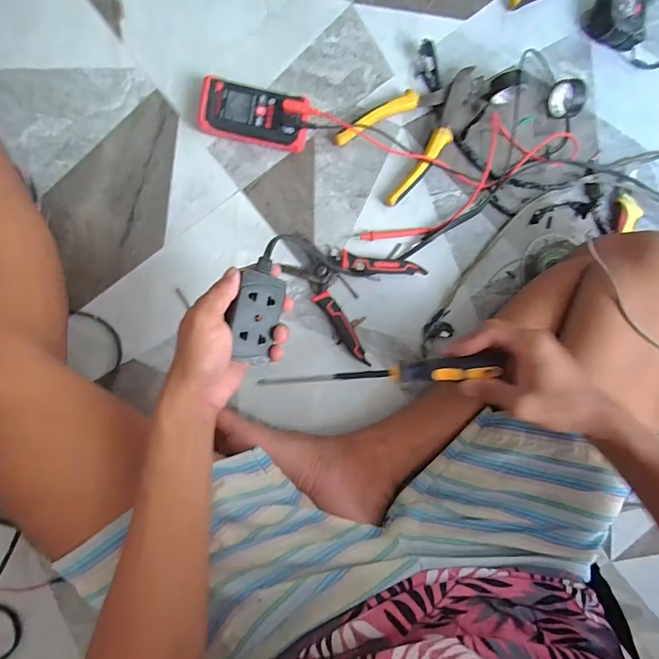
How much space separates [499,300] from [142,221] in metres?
0.440

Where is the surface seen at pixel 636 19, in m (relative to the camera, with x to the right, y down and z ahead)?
(0.380, -0.383, 0.512)

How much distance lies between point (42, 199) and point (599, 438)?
0.603 meters

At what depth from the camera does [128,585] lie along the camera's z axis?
0.926 ft

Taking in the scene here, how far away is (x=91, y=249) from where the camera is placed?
1.528ft

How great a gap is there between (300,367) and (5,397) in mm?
275

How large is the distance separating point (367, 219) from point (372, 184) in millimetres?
44

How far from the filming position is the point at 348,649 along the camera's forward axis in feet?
1.039

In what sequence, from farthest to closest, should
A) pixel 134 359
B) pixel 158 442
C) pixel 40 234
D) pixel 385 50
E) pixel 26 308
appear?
pixel 385 50 > pixel 134 359 > pixel 40 234 > pixel 26 308 > pixel 158 442

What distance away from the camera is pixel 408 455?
1.477ft

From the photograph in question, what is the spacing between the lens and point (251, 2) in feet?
1.636

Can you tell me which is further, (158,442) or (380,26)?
(380,26)

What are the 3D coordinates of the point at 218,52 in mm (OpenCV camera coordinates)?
(-132, -328, 491)

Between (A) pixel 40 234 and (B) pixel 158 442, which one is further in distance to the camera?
(A) pixel 40 234

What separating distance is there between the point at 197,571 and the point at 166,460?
0.285 ft

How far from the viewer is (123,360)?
0.465m

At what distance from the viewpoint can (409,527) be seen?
389 millimetres

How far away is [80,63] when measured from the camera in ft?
1.556

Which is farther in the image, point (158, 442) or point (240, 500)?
point (240, 500)

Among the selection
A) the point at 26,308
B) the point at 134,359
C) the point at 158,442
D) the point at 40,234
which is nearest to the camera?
the point at 158,442

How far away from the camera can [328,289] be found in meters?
0.494

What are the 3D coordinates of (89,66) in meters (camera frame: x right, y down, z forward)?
(-0.274, -0.301, 0.475)

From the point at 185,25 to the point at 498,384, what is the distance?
1.734 feet
